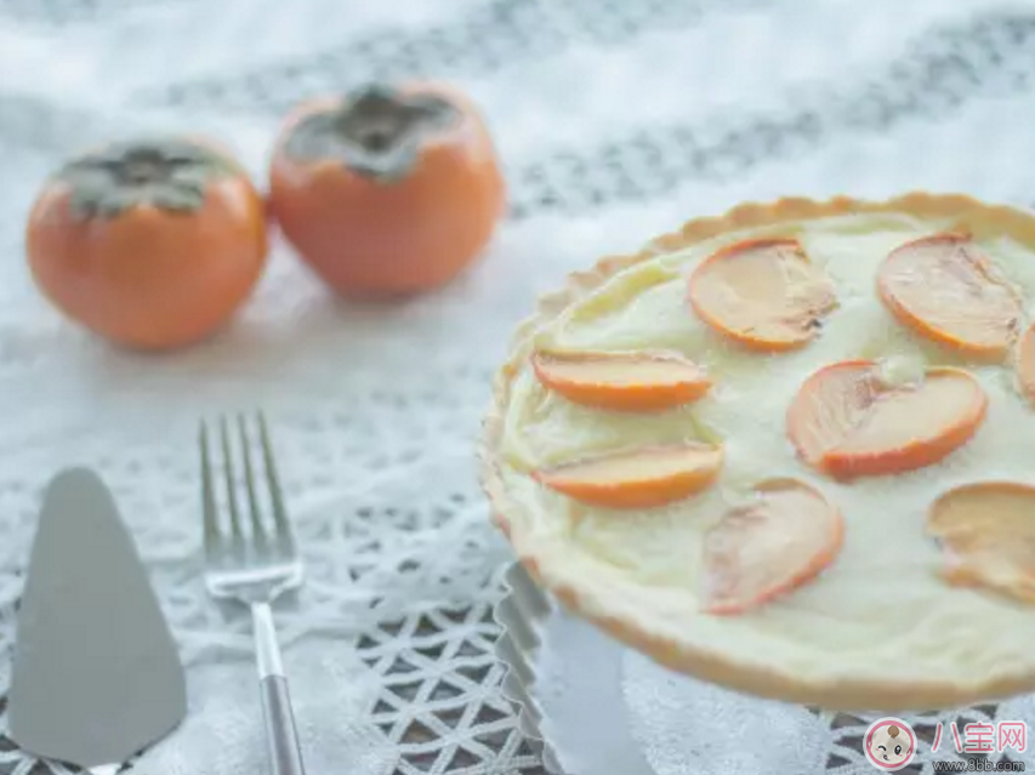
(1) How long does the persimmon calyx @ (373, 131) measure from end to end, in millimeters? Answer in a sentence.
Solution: At full length, the persimmon calyx @ (373, 131) measures close to 60 millimeters.
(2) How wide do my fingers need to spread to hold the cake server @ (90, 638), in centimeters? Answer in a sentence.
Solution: Width-wise, the cake server @ (90, 638) comes in at 4.0 centimeters.
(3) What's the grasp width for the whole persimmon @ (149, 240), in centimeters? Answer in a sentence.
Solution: The whole persimmon @ (149, 240) has a width of 7.5 centimeters.
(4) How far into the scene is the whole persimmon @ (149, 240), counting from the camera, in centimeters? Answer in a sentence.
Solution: From the viewpoint of this photo, the whole persimmon @ (149, 240) is 74.9 centimeters away.
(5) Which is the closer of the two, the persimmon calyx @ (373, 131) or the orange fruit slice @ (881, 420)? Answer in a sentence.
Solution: Between the persimmon calyx @ (373, 131) and the orange fruit slice @ (881, 420), the one that comes first in depth is the orange fruit slice.
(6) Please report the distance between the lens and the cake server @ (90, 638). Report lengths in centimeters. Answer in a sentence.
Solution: The camera is separated from the cake server @ (90, 638) by 63.0 centimeters.
